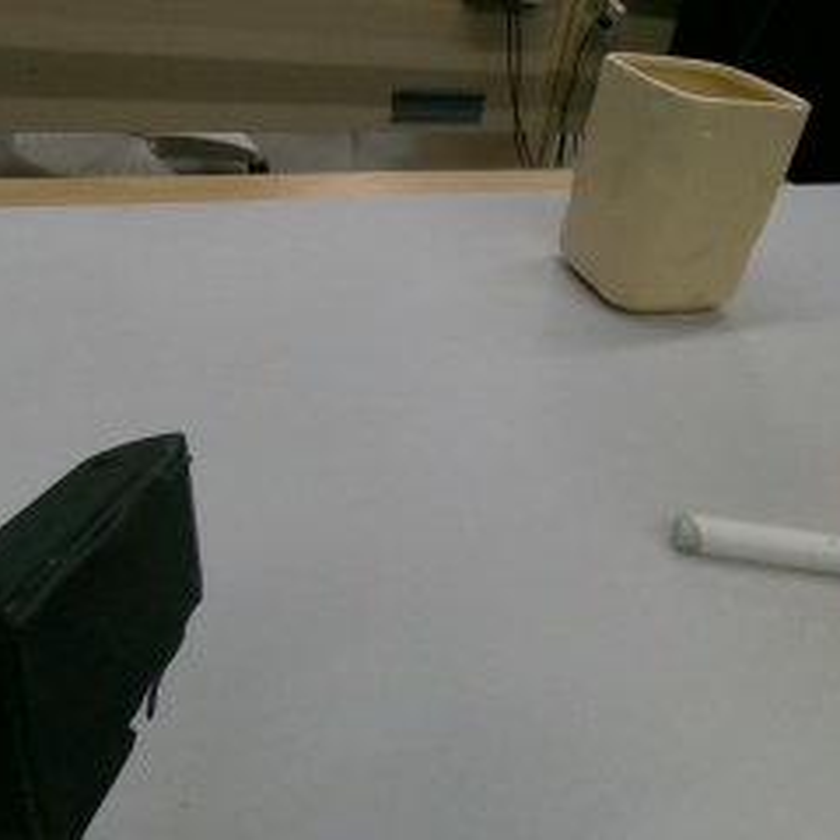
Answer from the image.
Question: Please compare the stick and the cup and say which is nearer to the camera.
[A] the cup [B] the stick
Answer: [B]

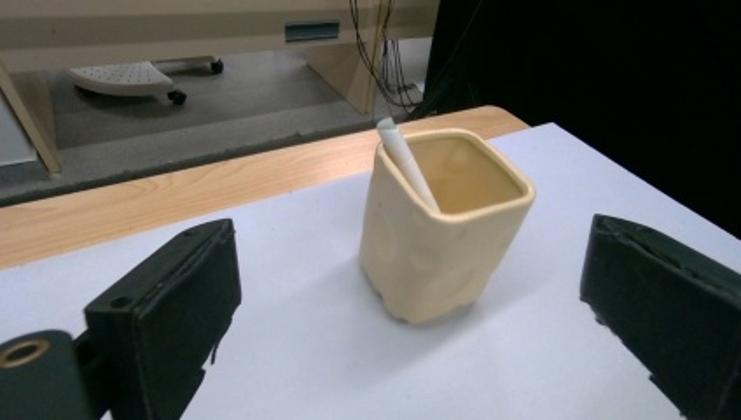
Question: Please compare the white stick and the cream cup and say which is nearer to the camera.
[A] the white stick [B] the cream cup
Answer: [B]

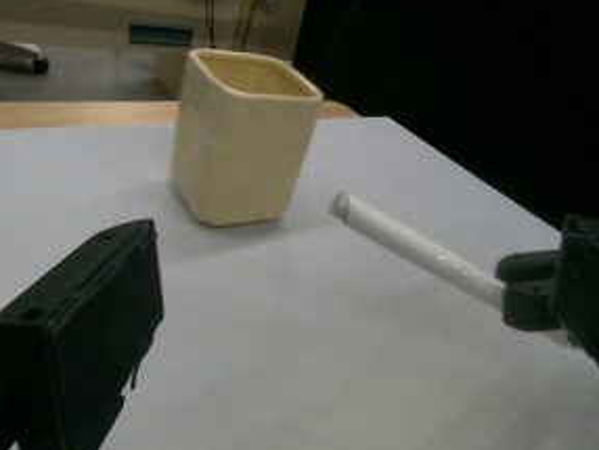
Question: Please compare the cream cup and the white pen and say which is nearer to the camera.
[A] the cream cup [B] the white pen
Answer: [B]

